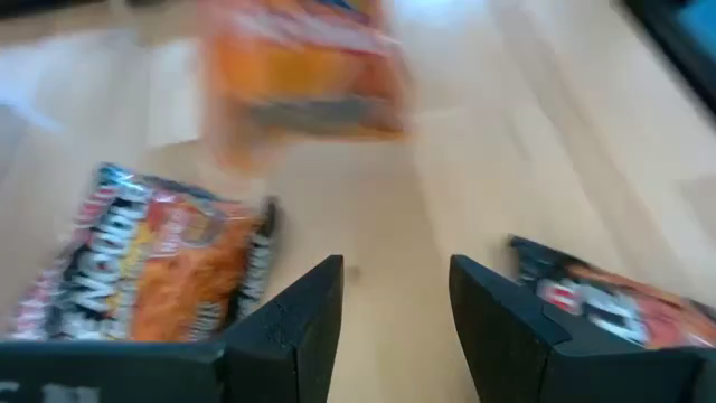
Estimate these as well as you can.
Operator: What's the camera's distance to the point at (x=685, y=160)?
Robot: The point at (x=685, y=160) sits about 20.7 centimeters away.
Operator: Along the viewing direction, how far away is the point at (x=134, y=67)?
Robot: The depth is 28.6 centimeters.
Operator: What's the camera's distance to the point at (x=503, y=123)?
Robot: Somewhere near 23.0 centimeters.
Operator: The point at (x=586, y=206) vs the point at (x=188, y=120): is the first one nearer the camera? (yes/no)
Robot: Yes
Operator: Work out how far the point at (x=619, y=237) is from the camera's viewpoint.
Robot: 19.2 centimeters from the camera.
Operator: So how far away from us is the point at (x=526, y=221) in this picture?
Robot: Somewhere near 20.1 centimeters.
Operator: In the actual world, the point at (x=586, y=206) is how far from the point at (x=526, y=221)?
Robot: Best guess: 3.5 centimeters.
